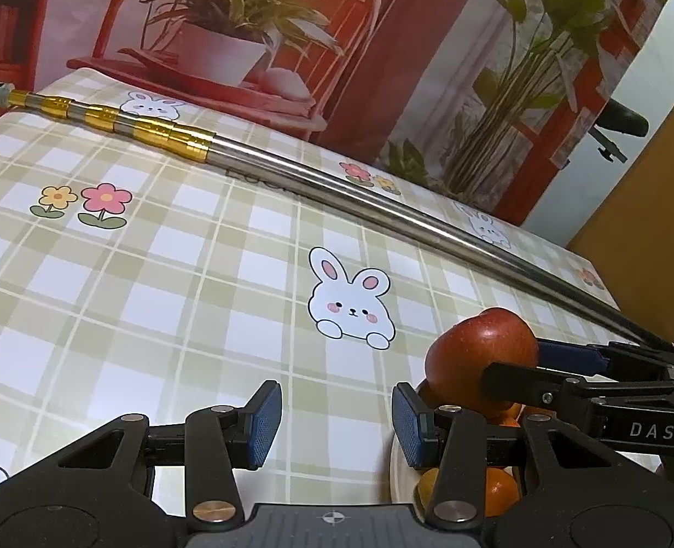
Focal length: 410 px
Report the point-to-point distance between the point at (x=151, y=174) and the point at (x=298, y=451).
(A) 59.8 centimetres
(B) 39.2 centimetres
(C) 25.7 centimetres
(D) 16.9 centimetres

(C)

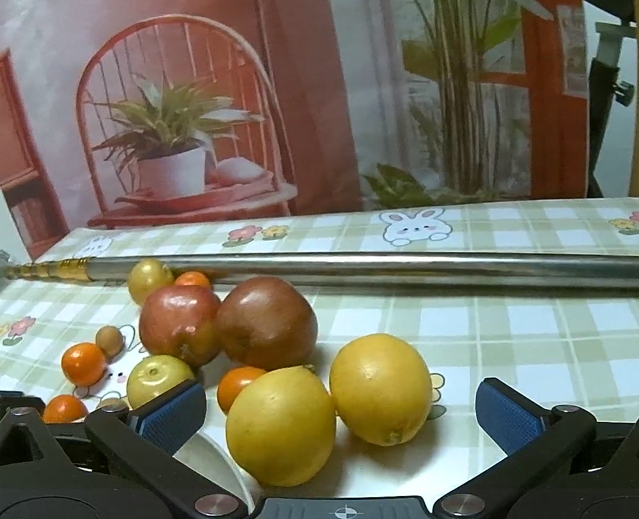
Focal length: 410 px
Report the point-to-point distance between the point at (x=533, y=508) and the point at (x=624, y=38).
(A) 161.9 centimetres
(B) 93.7 centimetres
(C) 483.5 centimetres
(D) 279.8 centimetres

(B)

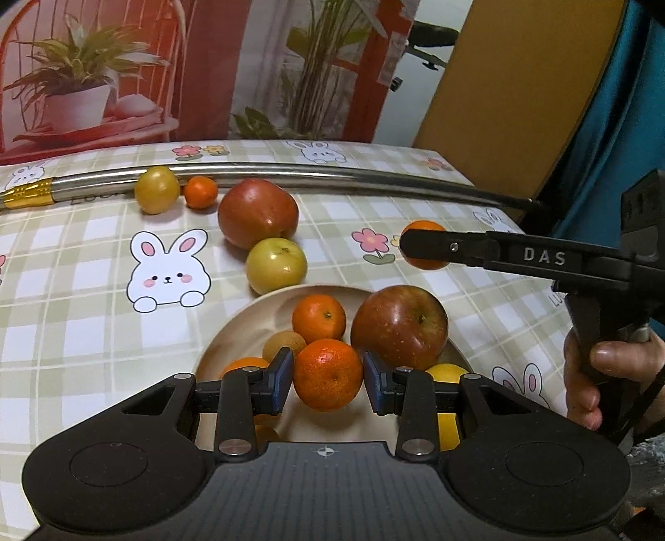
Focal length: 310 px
Report the point-to-point distance between the point at (x=357, y=269) and the point at (x=221, y=257).
(A) 19.6 centimetres
(B) 12.6 centimetres

(B)

